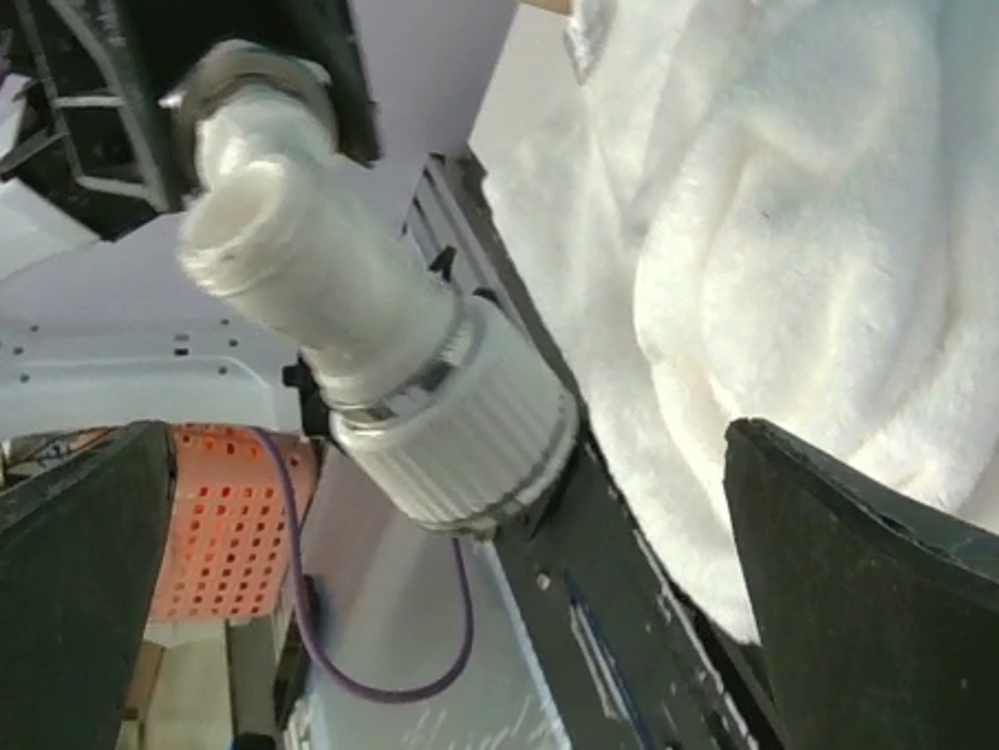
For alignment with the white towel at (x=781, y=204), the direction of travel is right.
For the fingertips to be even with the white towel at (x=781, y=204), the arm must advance 0.14 m.
